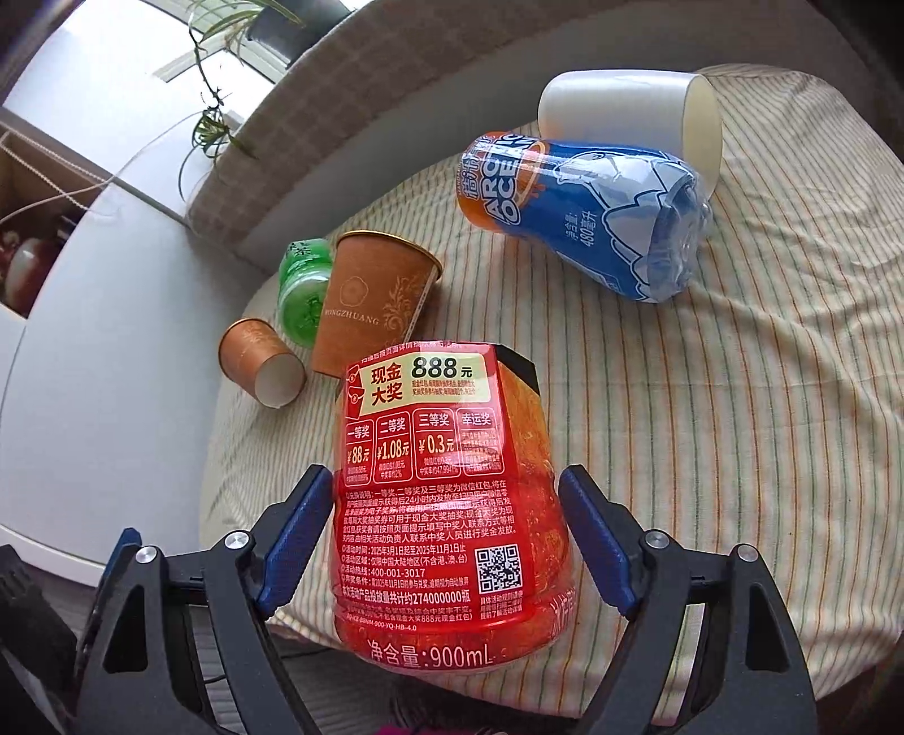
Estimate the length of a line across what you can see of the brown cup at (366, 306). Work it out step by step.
Real size: about 5.6 cm
Edge pixels: (325, 297), (418, 319)
Apparent size = sqrt((418 - 325)^2 + (319 - 297)^2) = 96 px
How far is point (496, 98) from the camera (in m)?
0.301
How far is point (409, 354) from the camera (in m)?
0.106
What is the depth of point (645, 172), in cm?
9.2
